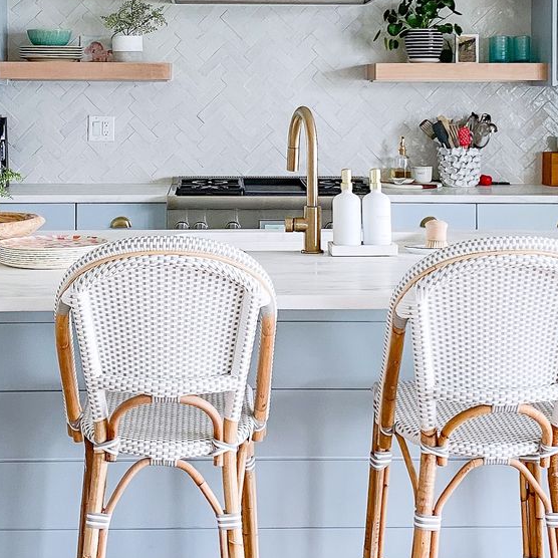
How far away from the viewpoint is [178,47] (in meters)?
4.70

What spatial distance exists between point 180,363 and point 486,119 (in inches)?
122

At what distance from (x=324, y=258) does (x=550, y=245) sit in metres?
0.84

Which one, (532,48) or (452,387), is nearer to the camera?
(452,387)

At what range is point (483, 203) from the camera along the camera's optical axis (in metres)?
4.22

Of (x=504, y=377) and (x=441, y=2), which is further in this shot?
(x=441, y=2)

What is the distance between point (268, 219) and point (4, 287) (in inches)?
80.9

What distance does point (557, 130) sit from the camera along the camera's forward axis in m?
4.78

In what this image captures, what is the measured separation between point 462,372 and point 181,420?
1.75 feet

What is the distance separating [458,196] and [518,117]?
777 mm

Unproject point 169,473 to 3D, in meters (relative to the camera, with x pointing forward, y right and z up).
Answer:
(2.51, -0.25, -0.43)

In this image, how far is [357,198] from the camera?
2.63m

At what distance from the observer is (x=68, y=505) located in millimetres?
2505

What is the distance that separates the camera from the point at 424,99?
4776 millimetres

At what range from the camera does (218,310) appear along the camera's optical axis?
1858mm

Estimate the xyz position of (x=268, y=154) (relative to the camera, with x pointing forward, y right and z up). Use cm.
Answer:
(477, -5, 55)

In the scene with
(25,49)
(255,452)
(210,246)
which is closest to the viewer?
(210,246)

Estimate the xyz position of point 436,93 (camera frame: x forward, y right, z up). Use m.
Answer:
(4.77, 0.69, 0.81)

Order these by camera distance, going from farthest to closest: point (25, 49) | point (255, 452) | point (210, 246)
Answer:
point (25, 49), point (255, 452), point (210, 246)

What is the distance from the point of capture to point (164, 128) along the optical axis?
15.6 feet

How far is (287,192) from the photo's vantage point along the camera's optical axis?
13.9 ft

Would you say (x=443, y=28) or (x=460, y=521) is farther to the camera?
(x=443, y=28)

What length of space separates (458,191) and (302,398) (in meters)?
2.12
